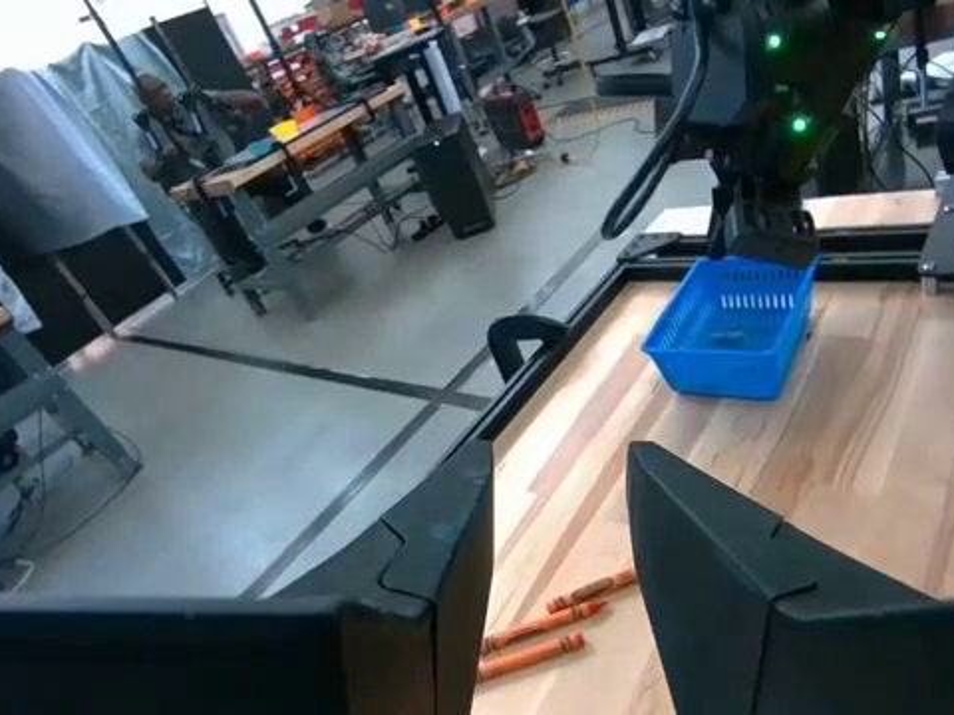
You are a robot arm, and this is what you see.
(1) If only the right half of the picture were blacked out, would the blue basket at [732, 358] be mostly blacked out too?
Options: yes | no
Solution: yes
(2) If the camera turned away from the blue basket at [732, 358] by mistake, from which edge of the view would the blue basket at [732, 358] leave, left or right?
Options: left | right
Solution: right
